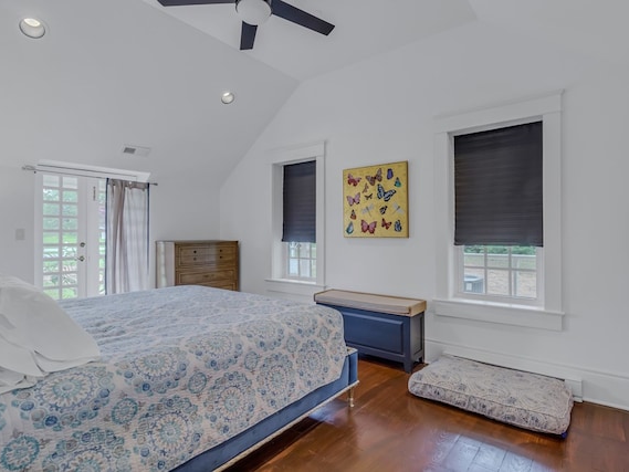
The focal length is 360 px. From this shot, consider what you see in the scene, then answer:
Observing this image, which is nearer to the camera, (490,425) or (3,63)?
(490,425)

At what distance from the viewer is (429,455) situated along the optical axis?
6.34 feet

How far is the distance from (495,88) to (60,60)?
3410 mm

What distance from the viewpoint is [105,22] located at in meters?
2.68

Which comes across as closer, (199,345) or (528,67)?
(199,345)

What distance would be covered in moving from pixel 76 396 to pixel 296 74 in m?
3.65

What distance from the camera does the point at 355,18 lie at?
2.94 metres

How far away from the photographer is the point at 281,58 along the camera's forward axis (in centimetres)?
360

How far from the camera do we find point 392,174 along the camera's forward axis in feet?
11.2

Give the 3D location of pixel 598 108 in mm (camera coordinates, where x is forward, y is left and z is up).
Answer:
(2471, -1959, 876)

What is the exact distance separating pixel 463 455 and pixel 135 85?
3.76 meters

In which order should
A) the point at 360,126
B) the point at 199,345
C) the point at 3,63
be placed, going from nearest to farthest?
the point at 199,345
the point at 3,63
the point at 360,126

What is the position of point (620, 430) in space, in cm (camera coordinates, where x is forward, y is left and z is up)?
(214, -183, -116)

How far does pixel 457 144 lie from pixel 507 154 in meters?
0.43

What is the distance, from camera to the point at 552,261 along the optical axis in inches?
104

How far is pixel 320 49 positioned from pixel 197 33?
111 centimetres

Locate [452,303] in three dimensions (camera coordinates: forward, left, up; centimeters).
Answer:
(308, -118, -58)

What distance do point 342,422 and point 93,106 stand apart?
133 inches

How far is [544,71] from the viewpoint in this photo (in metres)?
2.65

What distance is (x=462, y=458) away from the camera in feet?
6.27

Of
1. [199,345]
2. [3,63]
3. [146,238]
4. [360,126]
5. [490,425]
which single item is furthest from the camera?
[146,238]

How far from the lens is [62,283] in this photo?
4.01 metres

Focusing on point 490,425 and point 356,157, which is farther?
point 356,157
